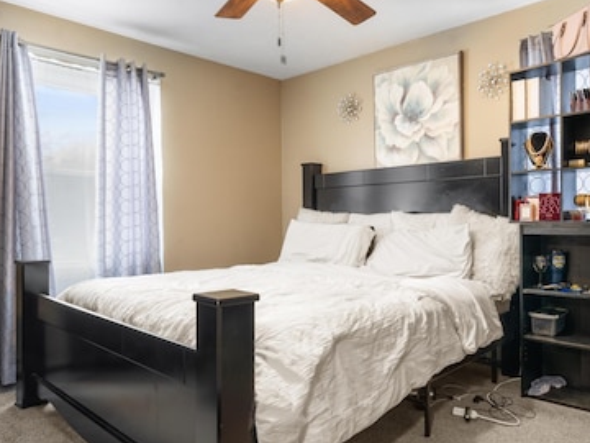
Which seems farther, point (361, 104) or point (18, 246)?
point (361, 104)

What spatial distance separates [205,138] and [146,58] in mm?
778

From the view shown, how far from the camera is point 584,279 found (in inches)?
107

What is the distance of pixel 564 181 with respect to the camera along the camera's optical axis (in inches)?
110

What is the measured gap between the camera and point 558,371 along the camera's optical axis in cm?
281

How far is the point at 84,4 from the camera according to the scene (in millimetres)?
3456

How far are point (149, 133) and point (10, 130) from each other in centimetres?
91

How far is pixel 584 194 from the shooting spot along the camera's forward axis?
268 cm

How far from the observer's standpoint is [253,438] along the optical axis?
4.89 ft

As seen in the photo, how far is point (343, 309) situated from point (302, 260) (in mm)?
1836

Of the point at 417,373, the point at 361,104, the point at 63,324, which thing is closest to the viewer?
the point at 417,373

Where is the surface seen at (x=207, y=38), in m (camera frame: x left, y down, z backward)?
(0.66, -1.44, -3.98)

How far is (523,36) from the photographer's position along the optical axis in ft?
10.3

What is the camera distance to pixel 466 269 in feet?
9.36

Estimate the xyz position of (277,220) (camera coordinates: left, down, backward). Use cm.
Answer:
(15, 0, -501)

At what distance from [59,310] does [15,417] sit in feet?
2.42

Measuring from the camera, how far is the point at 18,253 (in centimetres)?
336

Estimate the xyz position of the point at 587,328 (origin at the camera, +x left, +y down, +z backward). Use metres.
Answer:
(-1.77, 0.65, -2.70)

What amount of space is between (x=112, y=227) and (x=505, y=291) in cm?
281

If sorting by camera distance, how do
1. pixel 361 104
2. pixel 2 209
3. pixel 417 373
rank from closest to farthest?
pixel 417 373 → pixel 2 209 → pixel 361 104

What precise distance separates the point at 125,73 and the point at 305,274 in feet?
6.96

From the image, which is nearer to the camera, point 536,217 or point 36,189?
point 536,217

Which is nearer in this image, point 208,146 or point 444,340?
point 444,340
